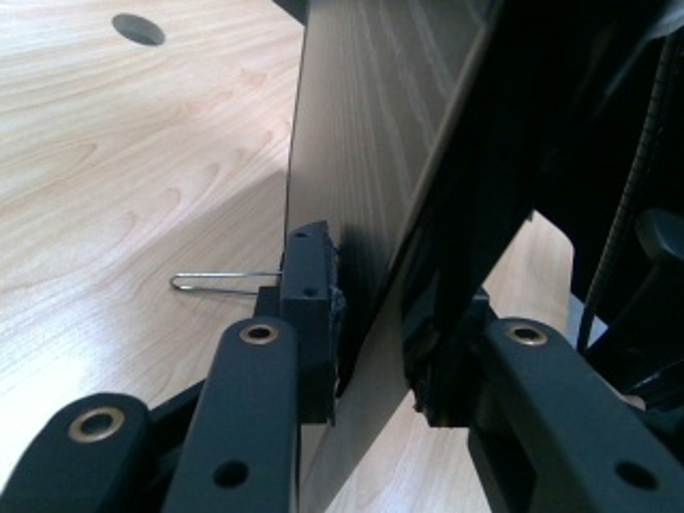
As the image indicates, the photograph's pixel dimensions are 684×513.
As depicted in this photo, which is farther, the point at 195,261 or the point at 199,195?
the point at 199,195

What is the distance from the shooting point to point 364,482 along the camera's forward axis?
273mm

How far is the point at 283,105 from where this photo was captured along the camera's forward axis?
1.552 ft

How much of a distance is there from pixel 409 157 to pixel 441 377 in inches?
1.55

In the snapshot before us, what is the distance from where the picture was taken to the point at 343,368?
9.6cm

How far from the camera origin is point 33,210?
0.268 m

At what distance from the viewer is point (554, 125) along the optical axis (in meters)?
0.051

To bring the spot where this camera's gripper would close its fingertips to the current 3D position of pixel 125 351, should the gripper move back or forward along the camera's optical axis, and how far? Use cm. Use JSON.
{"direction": "forward", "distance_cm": 13.5}

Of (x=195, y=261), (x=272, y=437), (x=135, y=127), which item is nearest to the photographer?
(x=272, y=437)

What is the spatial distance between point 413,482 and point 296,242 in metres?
0.237

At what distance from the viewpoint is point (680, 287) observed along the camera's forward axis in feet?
1.478

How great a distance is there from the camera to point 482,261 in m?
0.065

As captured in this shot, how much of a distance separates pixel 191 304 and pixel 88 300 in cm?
5.8

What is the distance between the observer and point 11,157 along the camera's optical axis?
0.926 feet

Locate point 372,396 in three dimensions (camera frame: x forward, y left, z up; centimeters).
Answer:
(9.0, -0.6, -2.7)

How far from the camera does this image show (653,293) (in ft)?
1.530

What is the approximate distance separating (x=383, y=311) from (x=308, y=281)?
1.9 centimetres

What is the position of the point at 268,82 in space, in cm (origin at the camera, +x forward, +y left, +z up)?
(48.7, 7.8, 18.4)

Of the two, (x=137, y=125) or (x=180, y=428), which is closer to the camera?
(x=180, y=428)

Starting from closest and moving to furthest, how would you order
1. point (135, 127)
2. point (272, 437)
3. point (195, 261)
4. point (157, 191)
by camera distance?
point (272, 437) < point (195, 261) < point (157, 191) < point (135, 127)

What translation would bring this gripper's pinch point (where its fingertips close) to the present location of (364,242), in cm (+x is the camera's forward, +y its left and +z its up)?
(-2.1, -0.1, 0.5)

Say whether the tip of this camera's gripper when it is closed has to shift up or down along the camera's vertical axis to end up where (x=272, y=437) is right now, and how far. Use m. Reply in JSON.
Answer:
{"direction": "down", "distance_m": 0.020}

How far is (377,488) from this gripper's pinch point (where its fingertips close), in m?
0.212

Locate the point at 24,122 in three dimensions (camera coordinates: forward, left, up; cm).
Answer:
(30.3, 21.6, 9.1)

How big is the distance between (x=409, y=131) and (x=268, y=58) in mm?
499

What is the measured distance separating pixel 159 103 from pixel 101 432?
0.379 m
